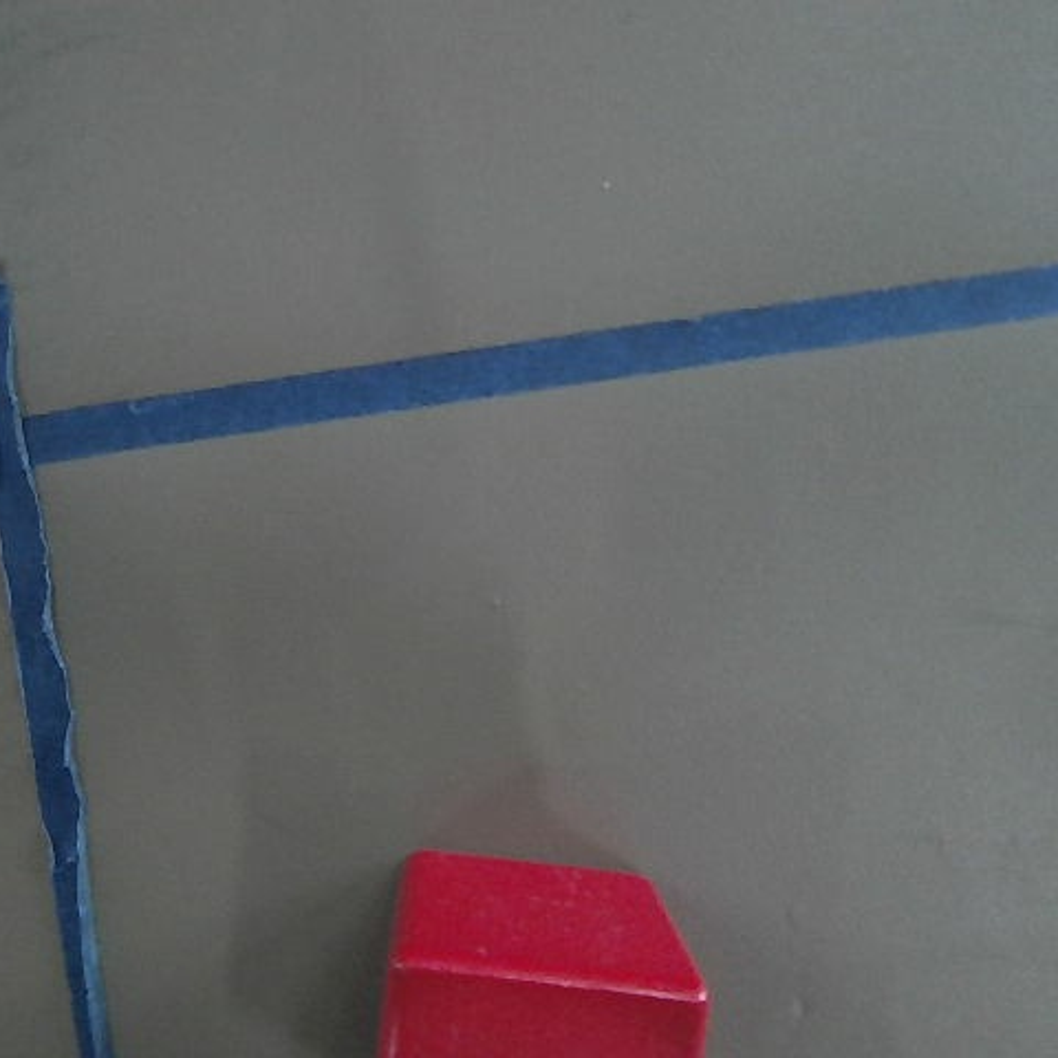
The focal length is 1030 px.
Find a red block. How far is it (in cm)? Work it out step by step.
Location: (519, 959)
Edges: (391, 954), (686, 954)
Apparent size = 686 - 391 = 295 px
Real size: about 5.0 cm
Distance = focal length * real size / apparent size = 1030 * 5.0 / 295 = 17.5 cm
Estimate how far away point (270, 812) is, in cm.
20.7
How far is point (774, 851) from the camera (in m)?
0.207
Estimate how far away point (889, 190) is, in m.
0.204
